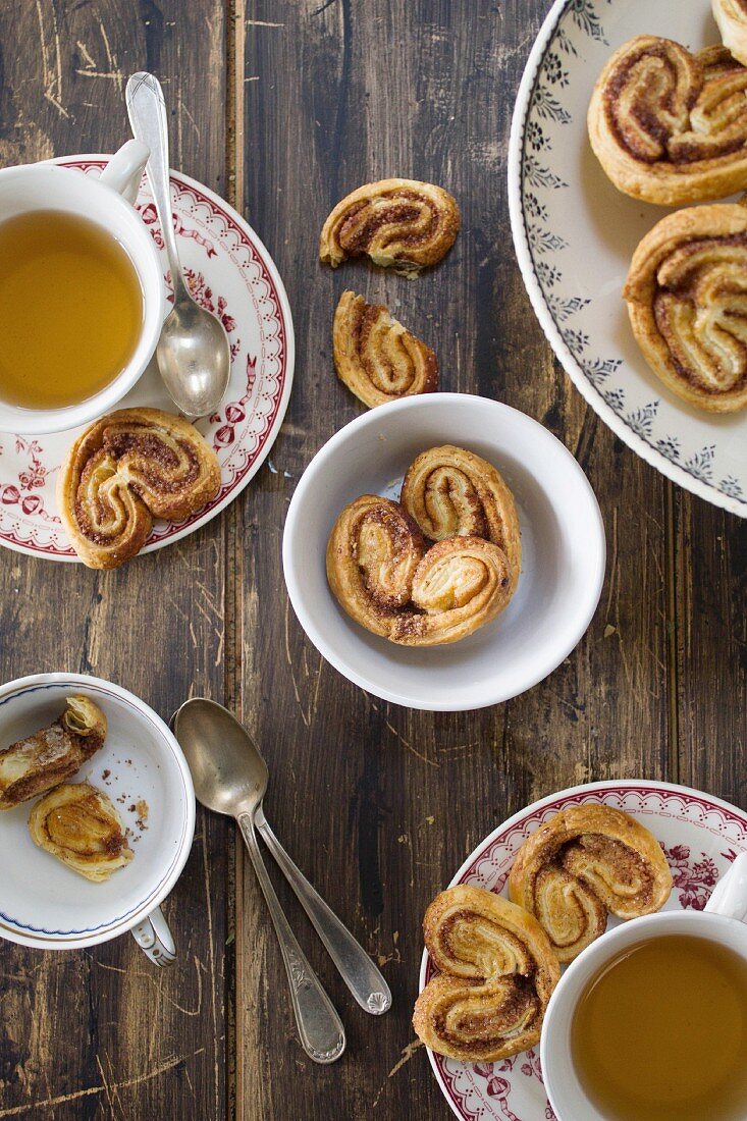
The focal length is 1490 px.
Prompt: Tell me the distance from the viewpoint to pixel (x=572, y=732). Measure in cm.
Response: That's 56.0 cm.

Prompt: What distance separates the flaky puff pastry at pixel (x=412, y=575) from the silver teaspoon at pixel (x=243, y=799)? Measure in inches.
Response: That's roughly 4.3 in.

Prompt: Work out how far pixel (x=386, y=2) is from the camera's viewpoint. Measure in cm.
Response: It's roughly 55.9 cm from the lens.

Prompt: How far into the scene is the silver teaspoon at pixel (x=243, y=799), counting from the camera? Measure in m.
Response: Roughly 0.554 m.

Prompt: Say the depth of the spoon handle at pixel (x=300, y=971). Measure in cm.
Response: About 55.2 cm from the camera.

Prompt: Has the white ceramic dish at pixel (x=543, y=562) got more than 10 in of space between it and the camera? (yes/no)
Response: Yes.

